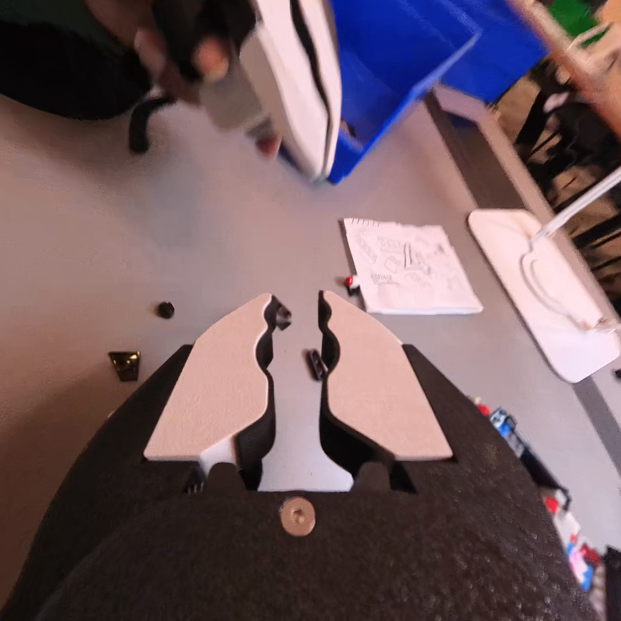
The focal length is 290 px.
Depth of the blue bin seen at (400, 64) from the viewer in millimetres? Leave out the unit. 418
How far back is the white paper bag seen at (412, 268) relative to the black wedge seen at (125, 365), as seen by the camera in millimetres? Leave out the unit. 125
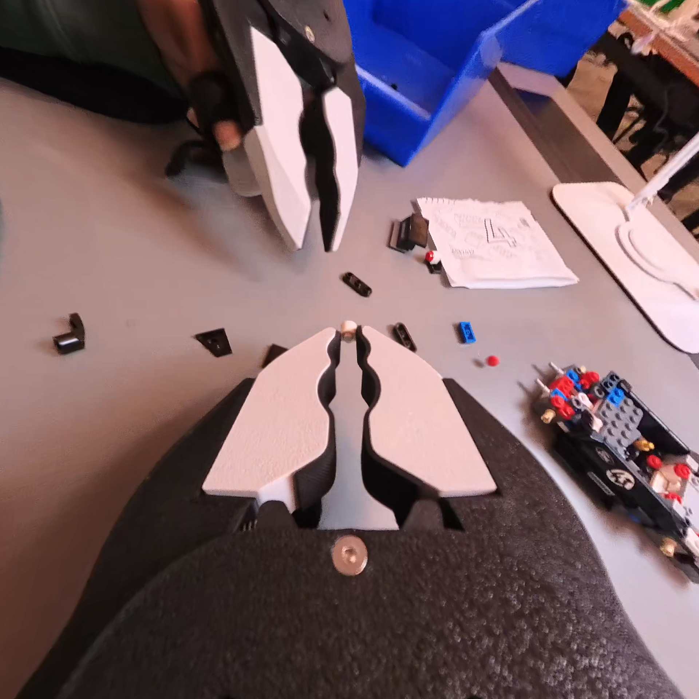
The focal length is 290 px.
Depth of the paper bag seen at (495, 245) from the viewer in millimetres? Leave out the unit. 259
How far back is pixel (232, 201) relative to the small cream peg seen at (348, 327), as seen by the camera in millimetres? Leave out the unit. 69
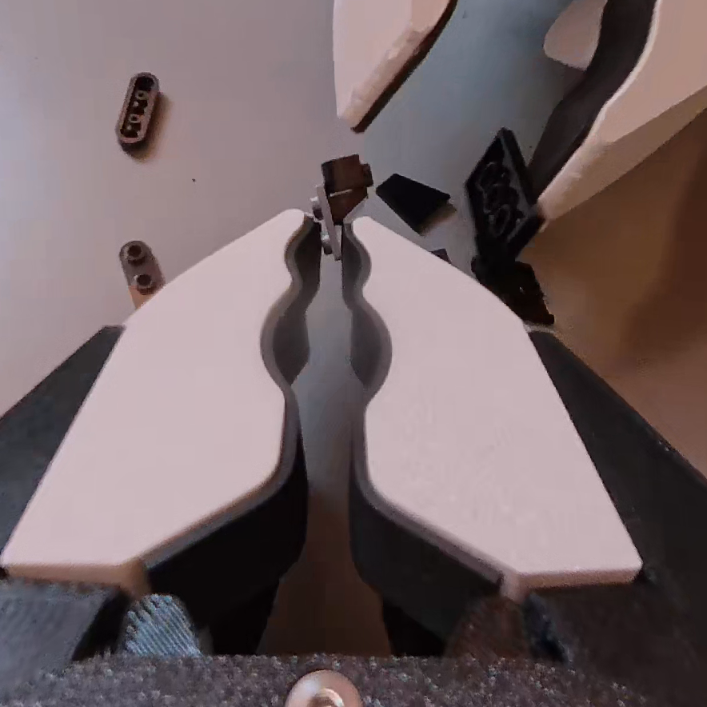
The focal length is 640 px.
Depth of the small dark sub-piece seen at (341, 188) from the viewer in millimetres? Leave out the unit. 130
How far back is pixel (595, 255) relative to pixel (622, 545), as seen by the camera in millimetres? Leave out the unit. 120
